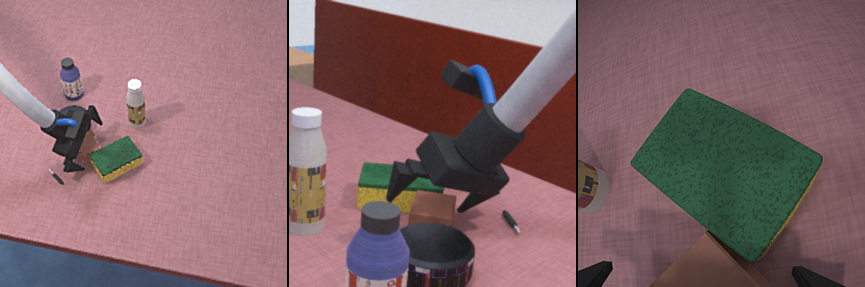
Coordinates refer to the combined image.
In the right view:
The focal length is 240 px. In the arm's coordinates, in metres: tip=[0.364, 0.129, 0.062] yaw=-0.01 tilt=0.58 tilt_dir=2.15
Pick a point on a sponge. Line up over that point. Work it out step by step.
Sponge: at (728, 171)
Going straight down, the gripper lands at: (714, 268)
Gap right in the picture ≈ 0.018 m
Gap up in the picture ≈ 0.055 m
Picture right, in the arm's axes = (cos(yaw), sin(yaw)) = (cos(-0.01), sin(-0.01)) = (1.000, -0.010)
Picture up, in the arm's axes = (-sin(yaw), cos(yaw)) = (0.010, 1.000)
Move = gap right × picture right + gap up × picture up = 0.018 × (1.000, -0.010) + 0.055 × (0.010, 1.000) = (0.019, 0.055) m
Target = tip + move = (0.364, 0.129) + (0.019, 0.055) = (0.383, 0.184) m
Length of the move = √(0.019² + 0.055²) = 0.058 m
Lined up before moving (within 0.02 m)? 0.058 ≥ 0.02, so no
